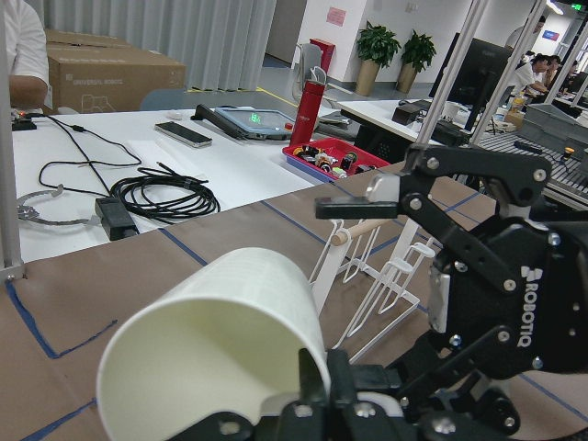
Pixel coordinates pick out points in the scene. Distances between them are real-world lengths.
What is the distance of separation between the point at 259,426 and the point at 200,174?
1.011 metres

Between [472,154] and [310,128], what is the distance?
1.228 metres

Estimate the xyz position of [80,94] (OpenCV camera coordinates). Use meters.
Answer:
(-1.324, -0.786, 2.610)

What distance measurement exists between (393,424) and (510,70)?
1.875m

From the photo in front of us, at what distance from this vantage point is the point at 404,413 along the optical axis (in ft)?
0.697

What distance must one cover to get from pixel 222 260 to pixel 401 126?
200.4 cm

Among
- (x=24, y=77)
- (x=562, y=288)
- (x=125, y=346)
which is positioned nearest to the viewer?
(x=125, y=346)

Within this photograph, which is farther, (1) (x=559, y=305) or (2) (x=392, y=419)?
(1) (x=559, y=305)

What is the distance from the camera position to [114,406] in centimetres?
14.6

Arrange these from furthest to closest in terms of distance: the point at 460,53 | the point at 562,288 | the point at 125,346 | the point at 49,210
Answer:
1. the point at 460,53
2. the point at 49,210
3. the point at 562,288
4. the point at 125,346

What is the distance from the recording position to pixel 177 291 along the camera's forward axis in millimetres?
145

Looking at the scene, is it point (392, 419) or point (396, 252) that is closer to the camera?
point (392, 419)

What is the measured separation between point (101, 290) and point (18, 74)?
112.1cm

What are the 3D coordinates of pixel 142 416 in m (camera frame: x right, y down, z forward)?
(-0.055, 0.070, 0.154)

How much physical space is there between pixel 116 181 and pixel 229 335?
83.7 cm

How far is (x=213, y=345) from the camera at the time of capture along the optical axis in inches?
7.89

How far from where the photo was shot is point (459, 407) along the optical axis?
8.36 inches

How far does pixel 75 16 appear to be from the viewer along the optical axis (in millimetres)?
3164

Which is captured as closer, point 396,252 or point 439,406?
point 439,406

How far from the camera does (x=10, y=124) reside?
17.05 inches

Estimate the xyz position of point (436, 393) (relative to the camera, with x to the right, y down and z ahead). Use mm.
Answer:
(70, 85, 212)

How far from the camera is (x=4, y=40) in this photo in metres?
0.399

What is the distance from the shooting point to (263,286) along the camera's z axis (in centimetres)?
14.8
